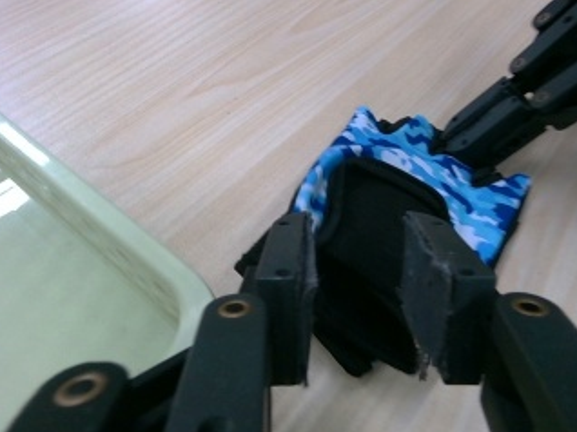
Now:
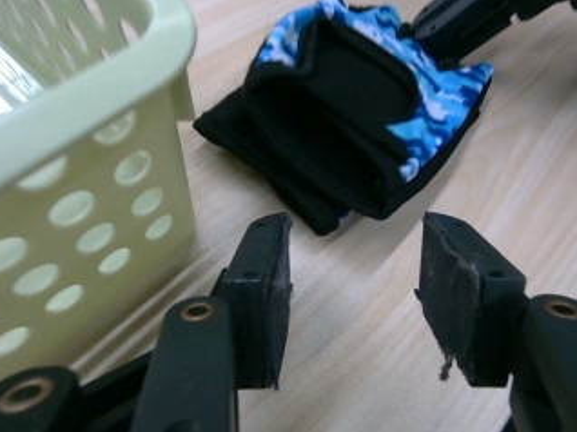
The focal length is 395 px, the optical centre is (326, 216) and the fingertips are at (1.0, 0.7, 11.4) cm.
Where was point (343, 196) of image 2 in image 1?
[369, 345]
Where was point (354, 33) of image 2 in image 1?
[383, 166]
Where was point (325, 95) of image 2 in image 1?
[351, 257]
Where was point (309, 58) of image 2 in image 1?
[337, 208]
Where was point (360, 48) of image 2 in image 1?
[389, 179]
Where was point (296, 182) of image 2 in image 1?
[328, 330]
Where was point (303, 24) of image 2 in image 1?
[332, 169]
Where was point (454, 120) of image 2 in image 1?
[488, 248]
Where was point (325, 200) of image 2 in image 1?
[355, 351]
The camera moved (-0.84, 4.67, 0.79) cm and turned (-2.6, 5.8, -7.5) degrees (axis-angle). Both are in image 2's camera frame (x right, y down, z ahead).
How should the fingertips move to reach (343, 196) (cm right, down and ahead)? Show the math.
Same point in image 1: (369, 345)
Lens distortion: small
Corrected for the turn = (369, 345) rotated by (2.6, -5.8, 7.5) degrees = (313, 327)
Disparity in y = 327 − 196 = 131 px
Pixels from centre = 327 − 216 = 111 px
Depth = (focal length × move down − pixels from centre × move ahead) / disparity = (395 × 4.67 − 111 × 0.79) / 131 = (1844.65 − 87.69) / 131 = 1756.96 / 131 = 13.4 cm
Right of the camera = (x − centre x) × depth / focal length = (343 − 326) × 13.4 / 395 = 0.6 cm
Down from the camera = (y − centre y) × depth / focal length = (196 − 216) × 13.4 / 395 = -0.7 cm
From the fingertips = (right, down, depth) − fingertips = (0.6, -0.7, 13.4) − (1.0, 0.7, 11.4) = (-0.4, -1.4, 2.0) cm
If I closed now, would that point be between the fingertips? no
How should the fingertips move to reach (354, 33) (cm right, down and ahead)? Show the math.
Same point in image 1: (383, 166)
Lens distortion: small
Corrected for the turn = (383, 166) rotated by (2.6, -5.8, 7.5) degrees = (350, 154)
Disparity in y = 154 − 33 = 121 px
Pixels from centre = 154 − 216 = -62 px
Depth = (focal length × move down − pixels from centre × move ahead) / disparity = (395 × 4.67 − (-62) × 0.79) / 121 = (1844.65 − (-48.98)) / 121 = 1893.63 / 121 = 15.6 cm
Right of the camera = (x − centre x) × depth / focal length = (354 − 326) × 15.6 / 395 = 1.1 cm
Down from the camera = (y − centre y) × depth / focal length = (33 − 216) × 15.6 / 395 = -7.2 cm
From the fingertips = (right, down, depth) − fingertips = (1.1, -7.2, 15.6) − (1.0, 0.7, 11.4) = (0.1, -7.9, 4.2) cm
If I closed now, would that point be between the fingertips? no
